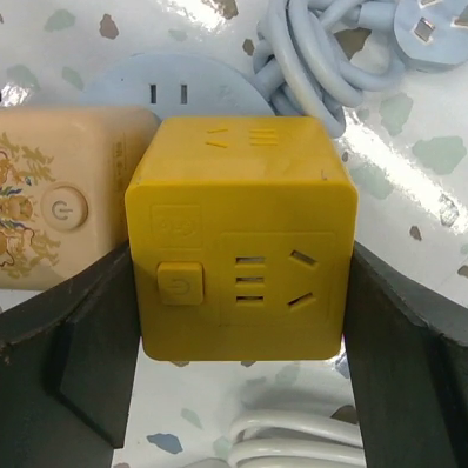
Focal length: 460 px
1. If you scatter-plot the objects' pixel coordinates on matplotlib's default y-up axes without inverting them, which of the three-pin plug or the yellow cube located at <241, 204> is plotted lower?
The three-pin plug
2. For someone standing across from the camera and looking straight back at it, is the three-pin plug to the right or left of the yellow cube located at <241, 204>?
Left
3. Which way in the image would the three-pin plug need to slide to cover the yellow cube located at <241, 204>, right or left?
Left
4. Which of the yellow cube located at <241, 204> or the three-pin plug could a straight wire from the camera reach only using the longer length?
The three-pin plug
